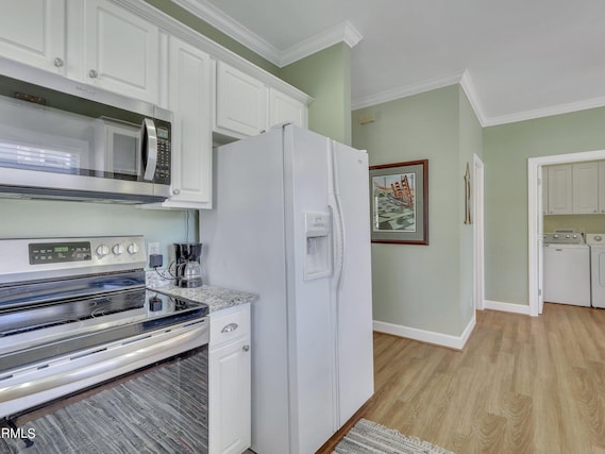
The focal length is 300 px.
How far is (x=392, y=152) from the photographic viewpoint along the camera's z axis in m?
3.49

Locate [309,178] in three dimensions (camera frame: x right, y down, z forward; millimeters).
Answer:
(37, -261, 1627)

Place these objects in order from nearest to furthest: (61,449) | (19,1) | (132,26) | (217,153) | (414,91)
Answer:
(61,449)
(19,1)
(132,26)
(217,153)
(414,91)

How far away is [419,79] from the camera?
10.4 feet

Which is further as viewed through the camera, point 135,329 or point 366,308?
point 366,308

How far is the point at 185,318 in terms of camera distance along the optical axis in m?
1.31

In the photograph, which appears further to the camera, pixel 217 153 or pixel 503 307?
pixel 503 307

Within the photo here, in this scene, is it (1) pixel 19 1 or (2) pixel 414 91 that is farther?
(2) pixel 414 91

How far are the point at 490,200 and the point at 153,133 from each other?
4.66 m

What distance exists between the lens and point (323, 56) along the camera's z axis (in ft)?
8.18

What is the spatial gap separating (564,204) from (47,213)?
6.63 m

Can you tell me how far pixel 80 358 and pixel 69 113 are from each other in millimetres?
963

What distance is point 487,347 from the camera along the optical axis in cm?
321

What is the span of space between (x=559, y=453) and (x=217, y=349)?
6.53ft

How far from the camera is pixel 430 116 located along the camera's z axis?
3243 millimetres

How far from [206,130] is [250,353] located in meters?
1.30

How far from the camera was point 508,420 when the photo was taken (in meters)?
2.04

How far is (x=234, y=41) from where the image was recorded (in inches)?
92.6

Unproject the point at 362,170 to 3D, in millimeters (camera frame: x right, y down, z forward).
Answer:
(400, -382, 2077)

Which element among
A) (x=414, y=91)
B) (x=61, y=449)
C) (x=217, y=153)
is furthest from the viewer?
(x=414, y=91)

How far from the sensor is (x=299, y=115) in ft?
8.25

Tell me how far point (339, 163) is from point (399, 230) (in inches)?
73.9

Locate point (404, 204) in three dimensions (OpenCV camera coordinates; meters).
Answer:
(1.13, -0.25, 3.42)
